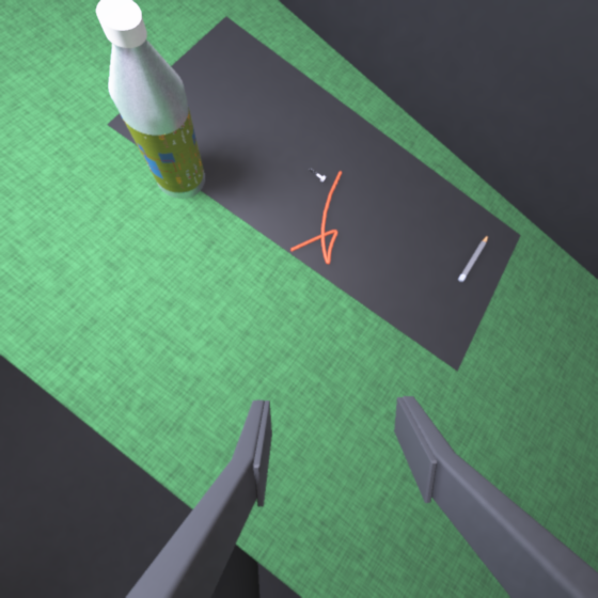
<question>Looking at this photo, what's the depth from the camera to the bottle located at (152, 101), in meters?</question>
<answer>0.255 meters.</answer>
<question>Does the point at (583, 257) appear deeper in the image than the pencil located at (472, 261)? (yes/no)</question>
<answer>Yes.</answer>
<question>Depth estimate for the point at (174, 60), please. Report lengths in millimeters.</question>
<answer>441 millimeters.</answer>
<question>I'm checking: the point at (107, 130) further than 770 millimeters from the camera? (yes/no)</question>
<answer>No.</answer>
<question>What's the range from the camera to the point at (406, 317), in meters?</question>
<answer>0.434 meters.</answer>
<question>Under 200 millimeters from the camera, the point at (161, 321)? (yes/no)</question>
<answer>No.</answer>
